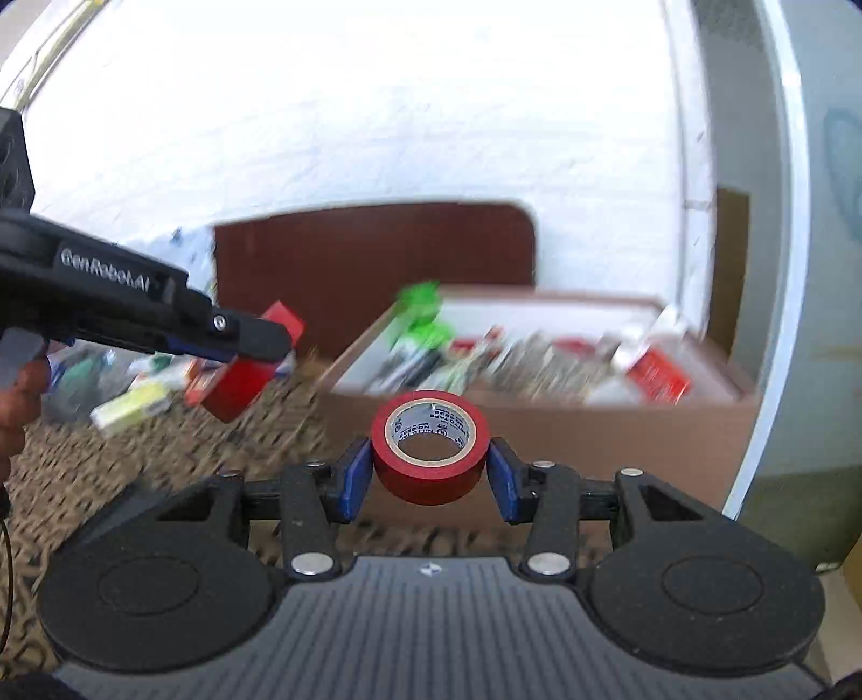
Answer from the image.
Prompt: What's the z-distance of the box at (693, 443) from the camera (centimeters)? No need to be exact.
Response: 21 cm

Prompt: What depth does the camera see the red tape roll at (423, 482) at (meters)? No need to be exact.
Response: 0.11 m

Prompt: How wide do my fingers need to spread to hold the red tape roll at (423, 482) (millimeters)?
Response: 36 mm

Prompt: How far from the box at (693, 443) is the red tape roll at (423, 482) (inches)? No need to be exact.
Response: 8 in

